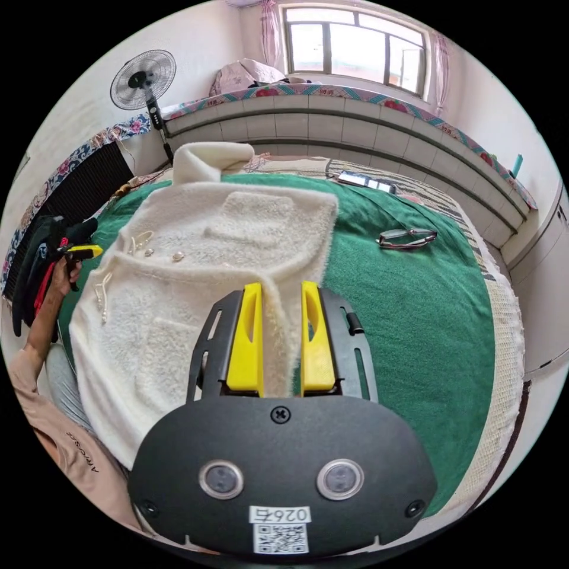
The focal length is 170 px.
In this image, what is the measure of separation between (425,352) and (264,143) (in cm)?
141.0

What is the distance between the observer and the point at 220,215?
316 millimetres

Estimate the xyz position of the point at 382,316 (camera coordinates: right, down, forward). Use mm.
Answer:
(146, 43, 221)

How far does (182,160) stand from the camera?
12.72 inches

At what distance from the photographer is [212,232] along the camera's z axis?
293mm

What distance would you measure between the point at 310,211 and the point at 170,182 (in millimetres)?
617

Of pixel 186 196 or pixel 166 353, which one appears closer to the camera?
pixel 166 353

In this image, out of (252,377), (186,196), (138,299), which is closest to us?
(252,377)

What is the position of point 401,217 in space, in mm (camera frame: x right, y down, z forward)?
(267, -161, 305)

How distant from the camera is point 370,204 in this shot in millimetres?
321

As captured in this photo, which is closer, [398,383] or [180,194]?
[398,383]

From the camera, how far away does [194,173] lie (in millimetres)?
353

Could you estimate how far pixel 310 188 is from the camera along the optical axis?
362 millimetres

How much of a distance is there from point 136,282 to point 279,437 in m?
0.383

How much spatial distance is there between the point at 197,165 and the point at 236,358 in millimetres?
512

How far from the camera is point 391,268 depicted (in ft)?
0.851

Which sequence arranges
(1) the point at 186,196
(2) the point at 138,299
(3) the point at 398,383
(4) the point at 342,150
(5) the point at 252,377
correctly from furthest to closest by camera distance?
(4) the point at 342,150 → (1) the point at 186,196 → (2) the point at 138,299 → (3) the point at 398,383 → (5) the point at 252,377

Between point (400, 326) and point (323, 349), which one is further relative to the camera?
point (400, 326)

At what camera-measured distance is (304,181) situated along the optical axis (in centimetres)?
37.8

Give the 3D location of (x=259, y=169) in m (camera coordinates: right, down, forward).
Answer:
(-0.088, -0.404, 0.481)

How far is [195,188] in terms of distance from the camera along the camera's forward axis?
1.112ft

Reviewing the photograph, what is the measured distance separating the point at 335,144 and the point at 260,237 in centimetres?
109.0

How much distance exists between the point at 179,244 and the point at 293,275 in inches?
9.73
